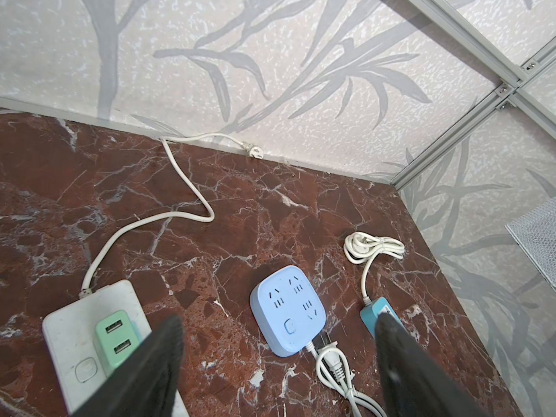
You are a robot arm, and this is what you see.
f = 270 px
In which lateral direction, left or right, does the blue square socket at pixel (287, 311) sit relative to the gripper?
right
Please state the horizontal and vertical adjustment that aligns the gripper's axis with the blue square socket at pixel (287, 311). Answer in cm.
1.4 cm to the right and 24.6 cm down
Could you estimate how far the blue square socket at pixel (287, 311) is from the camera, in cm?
38.4 cm
